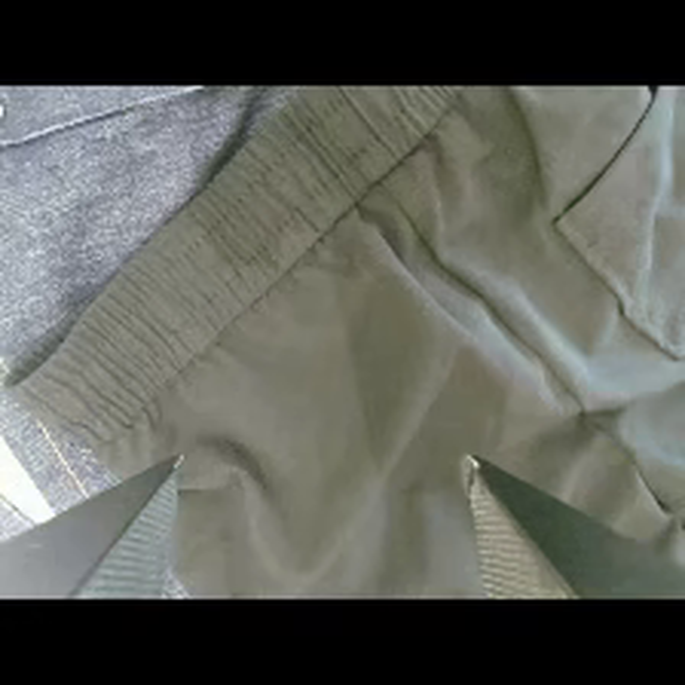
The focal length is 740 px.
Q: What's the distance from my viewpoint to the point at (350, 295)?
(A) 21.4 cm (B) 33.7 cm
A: B
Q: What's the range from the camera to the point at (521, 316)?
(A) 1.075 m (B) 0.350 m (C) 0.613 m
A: B
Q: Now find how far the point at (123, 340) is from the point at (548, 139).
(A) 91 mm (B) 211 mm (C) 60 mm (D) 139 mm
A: B
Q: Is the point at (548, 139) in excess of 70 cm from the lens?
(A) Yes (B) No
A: B
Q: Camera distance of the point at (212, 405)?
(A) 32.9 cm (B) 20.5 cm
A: A
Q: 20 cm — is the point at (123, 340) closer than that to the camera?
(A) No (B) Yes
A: A
